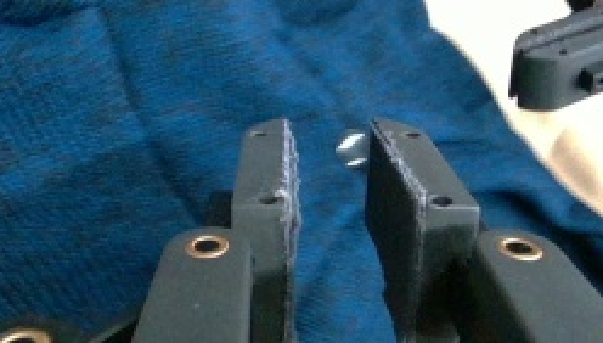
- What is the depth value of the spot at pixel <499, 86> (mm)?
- 273 millimeters
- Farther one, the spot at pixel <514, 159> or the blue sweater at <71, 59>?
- the spot at pixel <514, 159>
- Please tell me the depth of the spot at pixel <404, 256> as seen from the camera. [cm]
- 8.1 centimeters
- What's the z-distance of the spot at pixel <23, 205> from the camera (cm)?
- 9.8 centimeters
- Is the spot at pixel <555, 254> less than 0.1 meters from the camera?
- yes
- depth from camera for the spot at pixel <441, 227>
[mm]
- 75 millimeters
